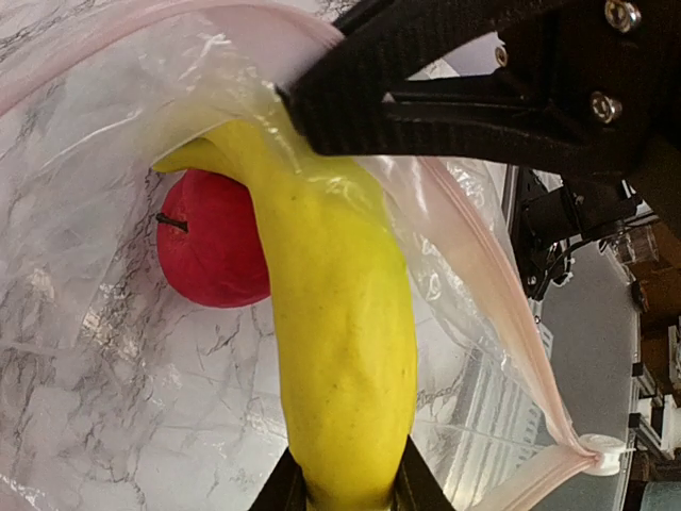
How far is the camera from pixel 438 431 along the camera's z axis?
0.266 meters

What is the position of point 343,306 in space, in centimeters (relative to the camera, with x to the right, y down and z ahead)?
(-0.1, 0.8, 6.5)

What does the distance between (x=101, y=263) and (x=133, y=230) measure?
29 millimetres

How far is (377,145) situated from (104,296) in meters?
0.186

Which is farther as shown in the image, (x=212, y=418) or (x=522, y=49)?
(x=212, y=418)

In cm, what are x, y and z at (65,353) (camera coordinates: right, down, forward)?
(-15.6, 5.1, 15.3)

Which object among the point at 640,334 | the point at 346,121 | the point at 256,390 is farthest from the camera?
the point at 640,334

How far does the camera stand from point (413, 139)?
64mm

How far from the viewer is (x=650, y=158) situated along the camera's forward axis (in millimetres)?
61

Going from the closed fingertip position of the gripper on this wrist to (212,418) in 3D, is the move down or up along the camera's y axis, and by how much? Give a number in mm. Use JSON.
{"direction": "down", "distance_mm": 38}

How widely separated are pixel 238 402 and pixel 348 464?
0.155 meters

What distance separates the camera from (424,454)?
0.253m

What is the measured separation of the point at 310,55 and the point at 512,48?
5.7 cm

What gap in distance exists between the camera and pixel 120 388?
165mm

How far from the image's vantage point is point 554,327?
400 mm

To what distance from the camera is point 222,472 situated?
17.9 centimetres

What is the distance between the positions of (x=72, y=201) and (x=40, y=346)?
89mm

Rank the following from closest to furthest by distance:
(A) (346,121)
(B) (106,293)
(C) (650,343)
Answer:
(A) (346,121), (B) (106,293), (C) (650,343)

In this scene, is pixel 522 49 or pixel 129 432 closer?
pixel 522 49

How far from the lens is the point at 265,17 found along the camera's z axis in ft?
0.152

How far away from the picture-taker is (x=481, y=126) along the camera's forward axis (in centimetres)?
6.3

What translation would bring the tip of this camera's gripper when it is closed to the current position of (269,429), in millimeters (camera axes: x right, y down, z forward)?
(-49, 50, 109)

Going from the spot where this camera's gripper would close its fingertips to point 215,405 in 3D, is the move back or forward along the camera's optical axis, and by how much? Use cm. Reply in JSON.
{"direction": "forward", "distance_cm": 9.7}

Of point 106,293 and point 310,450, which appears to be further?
point 106,293

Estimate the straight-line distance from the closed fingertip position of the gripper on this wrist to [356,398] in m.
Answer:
0.040

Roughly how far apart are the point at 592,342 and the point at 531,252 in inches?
8.61

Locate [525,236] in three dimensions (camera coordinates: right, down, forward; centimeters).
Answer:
(21.4, -3.1, 39.6)
